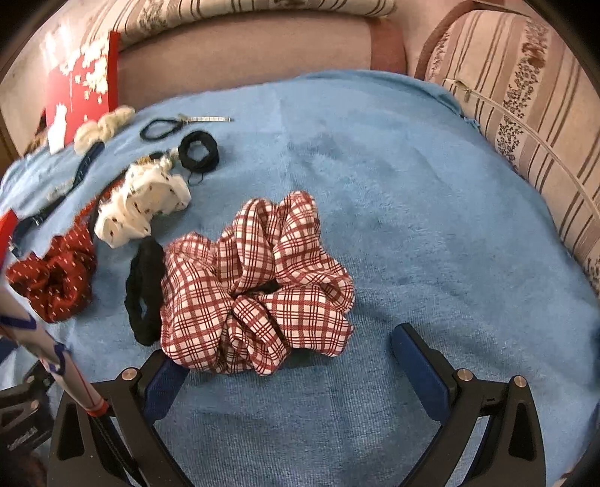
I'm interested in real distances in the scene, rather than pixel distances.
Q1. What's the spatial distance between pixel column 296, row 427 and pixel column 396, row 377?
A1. approx. 50 mm

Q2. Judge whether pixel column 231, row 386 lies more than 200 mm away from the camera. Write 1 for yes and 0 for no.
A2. 0

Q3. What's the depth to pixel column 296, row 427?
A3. approx. 79 mm

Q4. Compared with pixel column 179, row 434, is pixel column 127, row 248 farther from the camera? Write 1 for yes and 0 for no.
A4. 1

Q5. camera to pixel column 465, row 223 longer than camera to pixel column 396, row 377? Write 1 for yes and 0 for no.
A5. 1

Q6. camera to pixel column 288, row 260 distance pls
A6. approx. 90 mm

